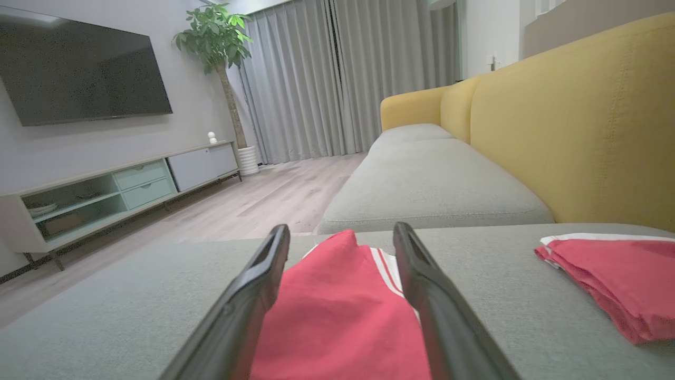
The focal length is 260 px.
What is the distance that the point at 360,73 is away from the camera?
3.48 meters

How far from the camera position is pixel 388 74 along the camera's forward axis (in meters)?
3.41

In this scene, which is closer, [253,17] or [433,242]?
[433,242]

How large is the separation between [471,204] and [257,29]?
4170 mm

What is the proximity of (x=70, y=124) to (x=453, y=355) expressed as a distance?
2805mm

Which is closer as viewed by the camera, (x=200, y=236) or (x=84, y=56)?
(x=200, y=236)

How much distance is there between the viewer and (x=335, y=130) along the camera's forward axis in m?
3.83

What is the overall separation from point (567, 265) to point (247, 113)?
4356 millimetres

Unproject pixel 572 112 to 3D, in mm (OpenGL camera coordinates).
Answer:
(486, 205, -519)

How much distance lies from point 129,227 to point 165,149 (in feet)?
3.03

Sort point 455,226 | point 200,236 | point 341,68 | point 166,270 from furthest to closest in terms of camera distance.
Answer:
point 341,68 > point 200,236 > point 455,226 > point 166,270

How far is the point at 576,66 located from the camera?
20.39 inches

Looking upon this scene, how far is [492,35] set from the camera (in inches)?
73.40

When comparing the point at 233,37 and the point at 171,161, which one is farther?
the point at 233,37

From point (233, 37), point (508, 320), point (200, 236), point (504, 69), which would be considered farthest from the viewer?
point (233, 37)

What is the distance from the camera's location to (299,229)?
1.52 metres

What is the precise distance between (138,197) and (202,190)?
1.08 meters

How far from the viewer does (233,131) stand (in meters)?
3.68

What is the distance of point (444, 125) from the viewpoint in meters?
2.21

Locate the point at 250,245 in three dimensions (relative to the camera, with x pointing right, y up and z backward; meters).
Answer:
(-0.177, -0.069, -0.522)

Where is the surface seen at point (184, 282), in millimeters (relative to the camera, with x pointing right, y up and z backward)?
(-242, -113, -406)

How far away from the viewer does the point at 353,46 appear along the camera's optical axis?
3.38m

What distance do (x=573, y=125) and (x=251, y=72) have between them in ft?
13.73
